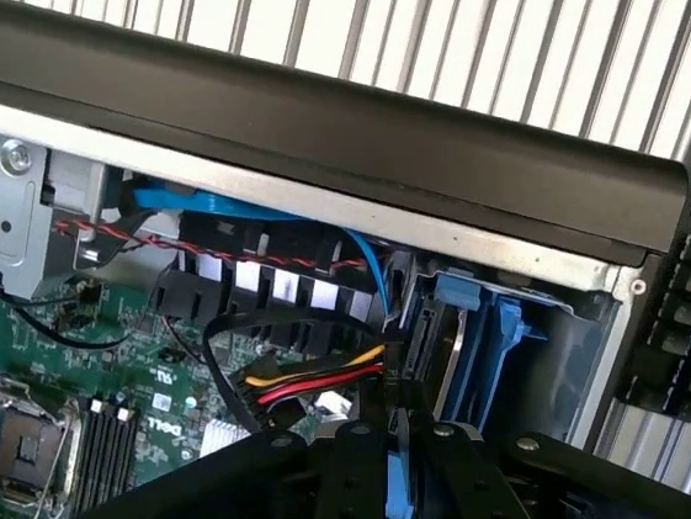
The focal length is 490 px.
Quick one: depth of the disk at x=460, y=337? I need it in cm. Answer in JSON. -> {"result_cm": 19.0}
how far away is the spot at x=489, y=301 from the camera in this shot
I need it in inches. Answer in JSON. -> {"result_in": 8.2}
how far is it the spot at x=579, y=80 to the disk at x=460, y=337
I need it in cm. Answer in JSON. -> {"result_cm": 22.1}
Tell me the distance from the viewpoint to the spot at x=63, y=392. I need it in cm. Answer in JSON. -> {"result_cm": 36.7}
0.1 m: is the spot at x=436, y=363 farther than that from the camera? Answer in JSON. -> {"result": true}
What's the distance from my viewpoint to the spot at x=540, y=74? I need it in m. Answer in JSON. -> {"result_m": 0.317}
